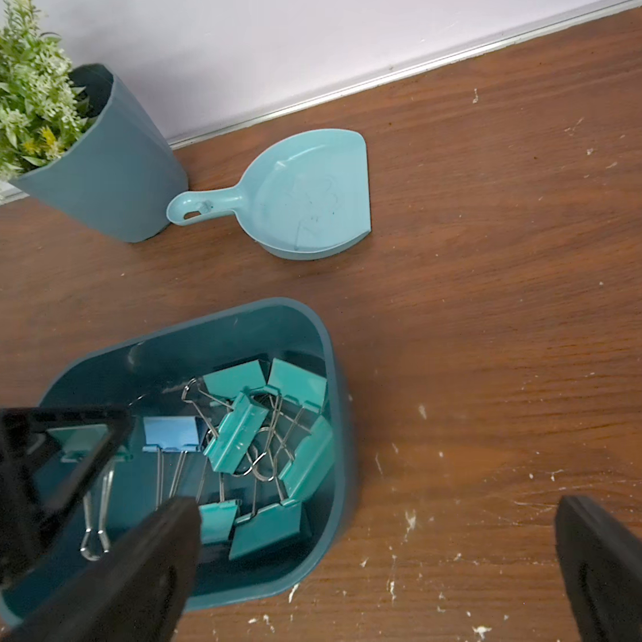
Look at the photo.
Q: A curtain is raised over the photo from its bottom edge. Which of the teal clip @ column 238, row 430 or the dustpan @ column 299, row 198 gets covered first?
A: the teal clip
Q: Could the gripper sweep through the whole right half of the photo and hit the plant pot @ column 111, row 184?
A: no
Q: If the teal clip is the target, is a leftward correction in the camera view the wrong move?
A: no
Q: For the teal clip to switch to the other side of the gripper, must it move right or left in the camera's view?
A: right
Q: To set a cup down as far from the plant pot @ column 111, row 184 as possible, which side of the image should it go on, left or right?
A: right
